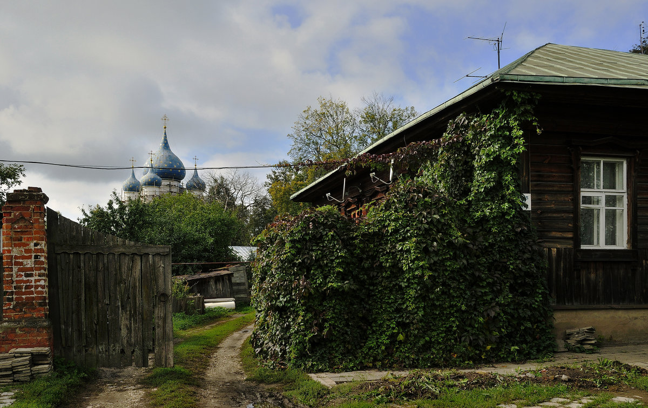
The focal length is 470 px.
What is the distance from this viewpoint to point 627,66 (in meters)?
9.08

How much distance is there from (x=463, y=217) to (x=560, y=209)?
1.78m

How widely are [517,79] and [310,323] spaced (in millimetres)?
4696

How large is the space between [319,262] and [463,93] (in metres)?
3.60

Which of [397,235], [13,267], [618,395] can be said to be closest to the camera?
[618,395]

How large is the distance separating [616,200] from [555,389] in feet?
14.9

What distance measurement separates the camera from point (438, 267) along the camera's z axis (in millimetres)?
6957

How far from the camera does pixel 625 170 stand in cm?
823

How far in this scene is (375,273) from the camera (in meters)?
7.16

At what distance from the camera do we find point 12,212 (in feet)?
19.8

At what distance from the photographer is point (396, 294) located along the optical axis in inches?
276

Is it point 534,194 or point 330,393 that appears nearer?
point 330,393

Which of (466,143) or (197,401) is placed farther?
(466,143)

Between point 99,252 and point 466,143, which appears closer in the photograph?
point 99,252

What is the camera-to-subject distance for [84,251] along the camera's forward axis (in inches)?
253

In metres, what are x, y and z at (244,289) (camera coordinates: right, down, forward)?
(-3.57, 3.81, 21.20)

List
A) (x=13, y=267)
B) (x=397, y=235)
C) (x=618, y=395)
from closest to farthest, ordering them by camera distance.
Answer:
(x=618, y=395), (x=13, y=267), (x=397, y=235)

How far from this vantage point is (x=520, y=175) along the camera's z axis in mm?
7758

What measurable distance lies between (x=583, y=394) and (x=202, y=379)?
4.85 m

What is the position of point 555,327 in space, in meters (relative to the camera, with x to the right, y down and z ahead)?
(3.76, 2.01, 7.70)

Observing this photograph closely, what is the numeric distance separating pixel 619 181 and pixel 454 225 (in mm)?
3451

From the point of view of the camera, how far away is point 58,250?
6.33 m

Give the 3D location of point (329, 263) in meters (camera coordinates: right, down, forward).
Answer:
(0.08, 0.88, 6.99)
